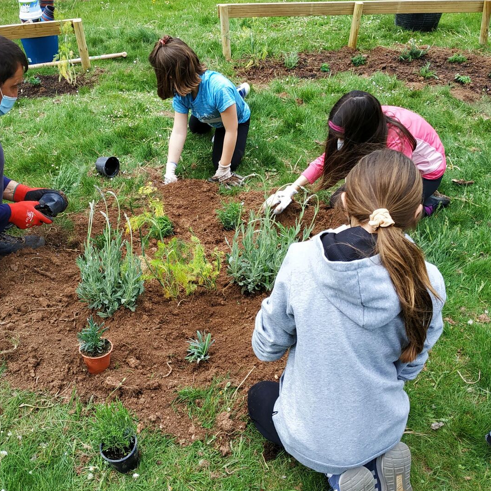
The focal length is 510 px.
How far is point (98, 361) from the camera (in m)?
2.654
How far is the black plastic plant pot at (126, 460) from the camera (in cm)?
223.8
